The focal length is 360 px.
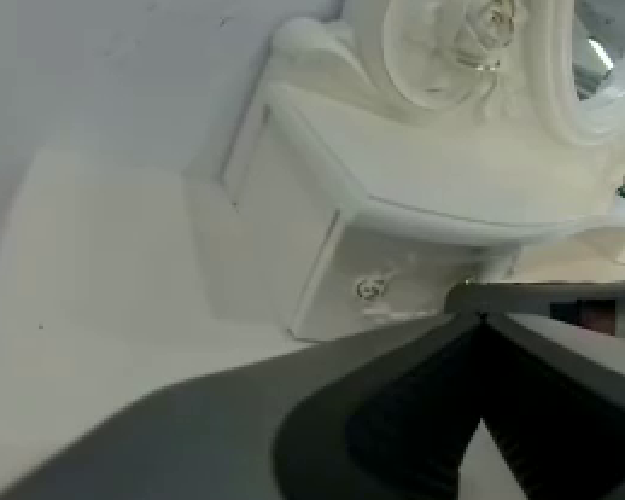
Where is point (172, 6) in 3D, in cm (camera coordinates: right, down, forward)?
(-9.2, -13.0, 19.3)

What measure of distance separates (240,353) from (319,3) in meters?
0.209

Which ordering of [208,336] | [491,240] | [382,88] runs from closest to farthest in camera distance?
[491,240] → [208,336] → [382,88]

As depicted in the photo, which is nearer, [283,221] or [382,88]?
[283,221]

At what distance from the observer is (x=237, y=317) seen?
198mm

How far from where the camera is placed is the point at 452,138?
292 mm

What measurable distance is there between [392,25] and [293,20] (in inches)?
2.55

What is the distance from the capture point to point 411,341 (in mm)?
95

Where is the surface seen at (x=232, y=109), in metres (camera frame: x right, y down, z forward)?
(-0.058, -0.090, 0.249)

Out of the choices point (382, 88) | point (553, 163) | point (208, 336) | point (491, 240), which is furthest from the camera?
point (553, 163)

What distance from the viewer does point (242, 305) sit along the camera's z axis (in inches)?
8.07

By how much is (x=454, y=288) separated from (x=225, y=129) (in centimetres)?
18.3

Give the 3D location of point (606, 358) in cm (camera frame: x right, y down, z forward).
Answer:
(6.3, 3.0, 6.7)

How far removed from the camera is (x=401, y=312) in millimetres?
195

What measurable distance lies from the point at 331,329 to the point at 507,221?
104 mm

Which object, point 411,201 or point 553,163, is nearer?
point 411,201

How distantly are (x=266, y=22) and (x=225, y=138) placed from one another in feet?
0.274

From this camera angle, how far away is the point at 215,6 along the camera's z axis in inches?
7.88

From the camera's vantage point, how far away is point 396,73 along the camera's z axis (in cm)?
22.5

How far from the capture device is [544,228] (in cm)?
18.0

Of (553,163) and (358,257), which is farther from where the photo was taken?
(553,163)

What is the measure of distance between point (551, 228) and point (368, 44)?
0.164 metres

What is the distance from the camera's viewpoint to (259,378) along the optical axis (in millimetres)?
86
